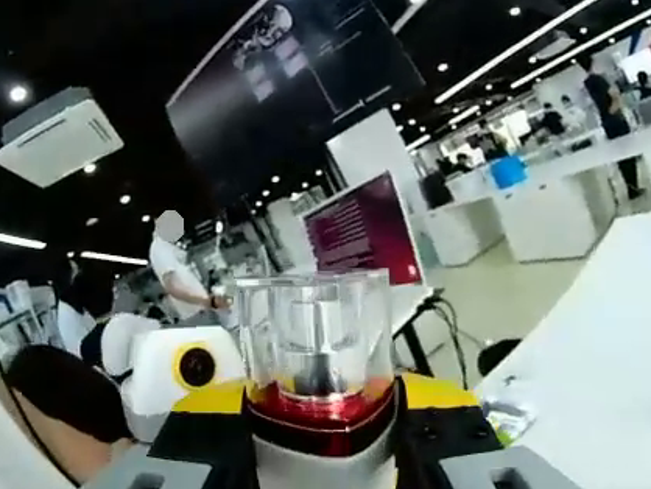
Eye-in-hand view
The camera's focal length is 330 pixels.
The surface at (555,83) has a depth from the camera of fourteen feet.
The surface at (320,53) sits two feet from the camera.
Along the camera's viewing axis, the surface at (595,182) is eight feet out.
The camera is separated from the surface at (94,100) by six feet.
From where the picture was taken, the surface at (292,193) is about seventeen feet away.
The vector from the surface at (455,106) to the surface at (94,100) has a length of eighteen feet.
Between the surface at (455,106) and the surface at (421,182), the one lying at greater depth is the surface at (455,106).
The distance from the surface at (595,182) to the surface at (555,83) is eleven feet.
